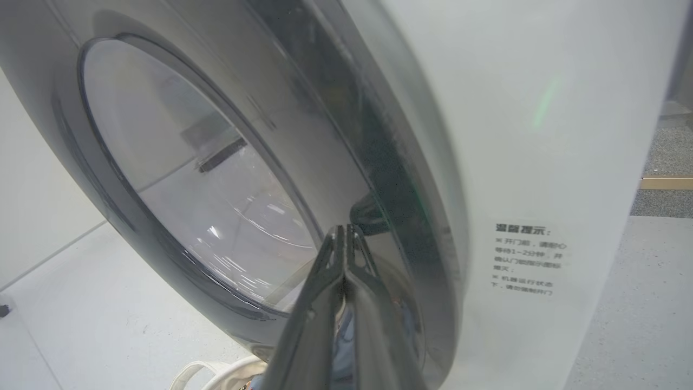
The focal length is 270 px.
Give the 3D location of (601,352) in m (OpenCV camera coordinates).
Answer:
(0.473, 0.292, 0.463)

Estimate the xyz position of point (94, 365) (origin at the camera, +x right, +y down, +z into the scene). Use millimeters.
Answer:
(-795, 548, 809)

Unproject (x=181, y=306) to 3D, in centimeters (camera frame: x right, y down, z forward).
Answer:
(-57.7, 40.1, 94.1)

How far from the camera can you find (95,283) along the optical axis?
124.8cm

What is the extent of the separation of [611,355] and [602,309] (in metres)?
0.098

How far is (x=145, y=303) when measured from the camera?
1020 millimetres

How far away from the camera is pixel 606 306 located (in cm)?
52.4

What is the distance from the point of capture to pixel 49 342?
3.224ft

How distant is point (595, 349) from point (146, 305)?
1.343 metres

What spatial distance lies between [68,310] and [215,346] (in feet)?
3.136

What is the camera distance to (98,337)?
0.926 m

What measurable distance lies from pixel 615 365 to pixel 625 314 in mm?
119

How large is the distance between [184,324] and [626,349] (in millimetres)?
1120

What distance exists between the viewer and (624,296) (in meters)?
0.529

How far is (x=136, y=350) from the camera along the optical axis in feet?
2.690

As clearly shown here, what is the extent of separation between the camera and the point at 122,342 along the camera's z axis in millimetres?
872

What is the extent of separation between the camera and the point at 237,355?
70.3cm
